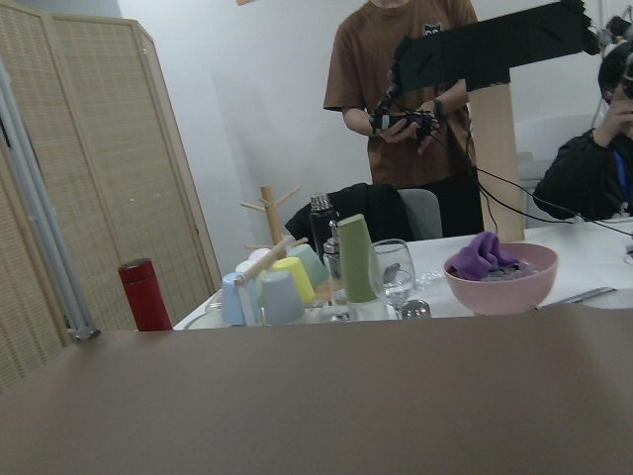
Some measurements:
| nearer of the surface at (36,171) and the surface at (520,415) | surface at (520,415) |
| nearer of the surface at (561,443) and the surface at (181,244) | surface at (561,443) |
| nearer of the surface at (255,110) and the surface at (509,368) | surface at (509,368) |
